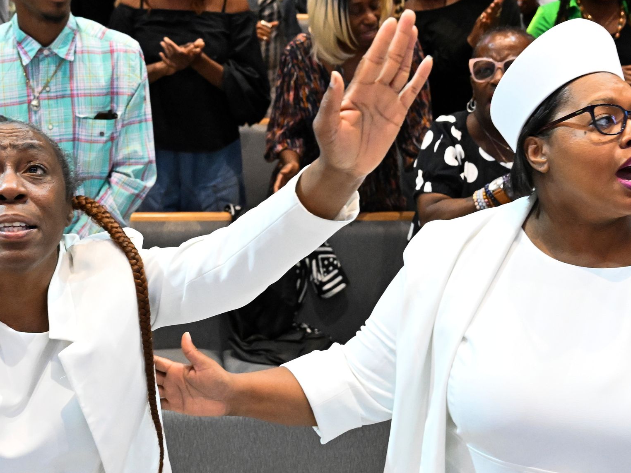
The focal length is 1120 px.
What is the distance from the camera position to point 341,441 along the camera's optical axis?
2933 mm

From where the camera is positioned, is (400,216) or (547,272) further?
(400,216)

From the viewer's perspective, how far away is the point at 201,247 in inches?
69.6

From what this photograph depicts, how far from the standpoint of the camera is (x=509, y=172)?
3054 millimetres

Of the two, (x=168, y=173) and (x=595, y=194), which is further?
(x=168, y=173)

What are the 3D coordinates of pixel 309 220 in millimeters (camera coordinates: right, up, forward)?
(-10, 23, 1650)

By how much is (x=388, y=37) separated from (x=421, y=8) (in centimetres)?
247

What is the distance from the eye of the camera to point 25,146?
167cm

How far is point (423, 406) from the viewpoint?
184 centimetres

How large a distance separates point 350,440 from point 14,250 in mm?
1514

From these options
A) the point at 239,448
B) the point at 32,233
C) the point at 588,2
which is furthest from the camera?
the point at 588,2

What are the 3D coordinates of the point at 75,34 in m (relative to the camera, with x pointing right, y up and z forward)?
(-0.65, 0.55, 3.02)

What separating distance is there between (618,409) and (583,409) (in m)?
0.05

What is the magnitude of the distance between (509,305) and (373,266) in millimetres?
1991

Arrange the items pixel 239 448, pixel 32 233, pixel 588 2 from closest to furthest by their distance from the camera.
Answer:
pixel 32 233 < pixel 239 448 < pixel 588 2

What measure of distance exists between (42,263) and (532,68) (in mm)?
856

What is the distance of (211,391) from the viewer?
73.2 inches

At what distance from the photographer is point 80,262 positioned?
172 cm

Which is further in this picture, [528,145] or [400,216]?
[400,216]

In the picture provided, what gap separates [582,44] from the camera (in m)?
1.85

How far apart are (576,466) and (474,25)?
2.57 m

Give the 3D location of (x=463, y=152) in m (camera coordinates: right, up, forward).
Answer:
(0.41, 0.23, 3.14)

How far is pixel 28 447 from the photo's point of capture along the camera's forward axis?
5.30 ft
